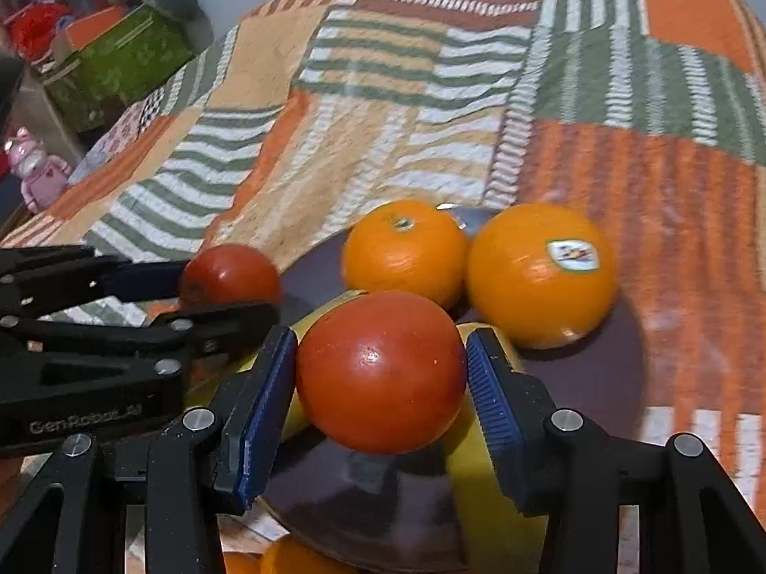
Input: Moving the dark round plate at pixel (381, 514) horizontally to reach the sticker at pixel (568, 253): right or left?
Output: right
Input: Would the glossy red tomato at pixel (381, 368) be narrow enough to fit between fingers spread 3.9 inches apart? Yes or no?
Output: yes
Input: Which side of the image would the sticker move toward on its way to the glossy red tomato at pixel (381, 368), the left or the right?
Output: left
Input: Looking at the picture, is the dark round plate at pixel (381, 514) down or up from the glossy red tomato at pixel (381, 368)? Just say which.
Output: down
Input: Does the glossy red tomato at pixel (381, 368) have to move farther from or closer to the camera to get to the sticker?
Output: farther
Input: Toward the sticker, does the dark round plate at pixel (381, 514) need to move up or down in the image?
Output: up
